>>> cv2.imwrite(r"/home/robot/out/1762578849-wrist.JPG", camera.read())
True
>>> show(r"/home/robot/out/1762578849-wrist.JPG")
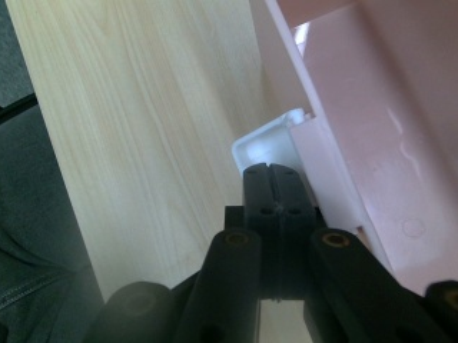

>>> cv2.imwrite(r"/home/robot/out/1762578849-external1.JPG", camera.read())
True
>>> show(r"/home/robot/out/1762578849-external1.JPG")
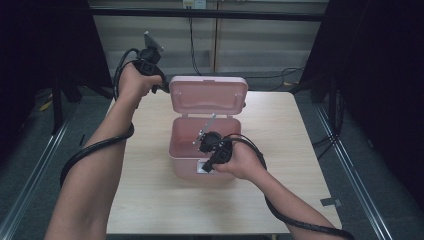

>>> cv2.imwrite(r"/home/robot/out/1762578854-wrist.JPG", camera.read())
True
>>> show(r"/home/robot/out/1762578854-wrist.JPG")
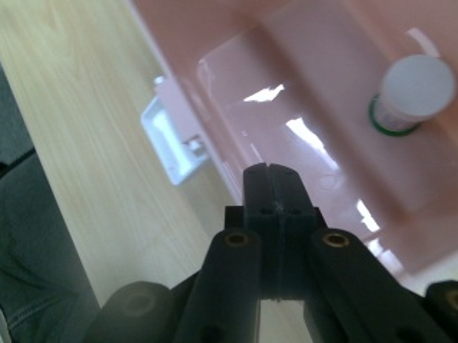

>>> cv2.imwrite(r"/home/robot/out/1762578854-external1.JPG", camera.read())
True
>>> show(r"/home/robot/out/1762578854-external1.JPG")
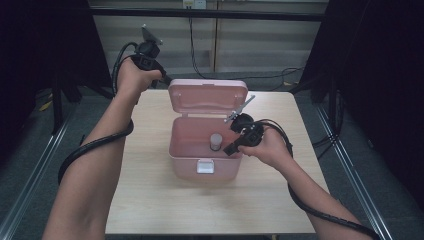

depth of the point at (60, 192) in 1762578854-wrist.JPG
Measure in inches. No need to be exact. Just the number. 12
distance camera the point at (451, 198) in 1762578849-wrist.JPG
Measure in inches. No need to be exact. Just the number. 7
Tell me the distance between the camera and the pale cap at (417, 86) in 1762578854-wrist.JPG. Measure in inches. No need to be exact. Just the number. 7
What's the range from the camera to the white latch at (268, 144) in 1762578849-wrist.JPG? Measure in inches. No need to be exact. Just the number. 5
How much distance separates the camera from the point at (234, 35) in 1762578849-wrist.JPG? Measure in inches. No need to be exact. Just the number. 9
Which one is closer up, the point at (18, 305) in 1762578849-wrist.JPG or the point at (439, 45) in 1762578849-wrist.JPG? point at (439, 45) in 1762578849-wrist.JPG
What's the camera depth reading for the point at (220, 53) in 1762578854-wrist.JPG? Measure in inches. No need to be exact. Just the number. 11
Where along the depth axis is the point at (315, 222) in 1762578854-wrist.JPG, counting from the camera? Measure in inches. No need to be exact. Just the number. 3
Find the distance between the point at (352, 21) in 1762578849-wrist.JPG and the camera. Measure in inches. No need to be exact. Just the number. 8
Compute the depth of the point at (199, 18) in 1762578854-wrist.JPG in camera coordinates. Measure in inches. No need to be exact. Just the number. 9
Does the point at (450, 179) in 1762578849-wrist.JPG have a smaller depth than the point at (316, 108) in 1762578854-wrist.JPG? Yes.
